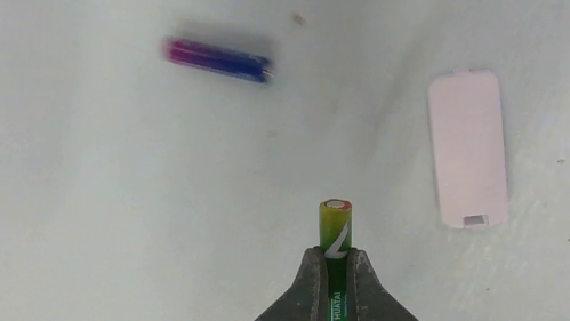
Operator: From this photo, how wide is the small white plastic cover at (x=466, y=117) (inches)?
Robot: That'd be about 1.1 inches.
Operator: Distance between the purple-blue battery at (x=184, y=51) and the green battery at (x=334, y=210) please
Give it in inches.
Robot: Straight line: 3.9 inches.
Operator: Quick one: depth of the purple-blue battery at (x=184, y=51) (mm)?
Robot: 181 millimeters from the camera.
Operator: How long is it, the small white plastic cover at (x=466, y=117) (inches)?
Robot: It measures roughly 2.5 inches.
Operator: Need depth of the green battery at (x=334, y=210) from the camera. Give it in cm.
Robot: Depth: 13.9 centimeters.
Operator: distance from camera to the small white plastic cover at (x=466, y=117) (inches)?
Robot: 7.1 inches, roughly.
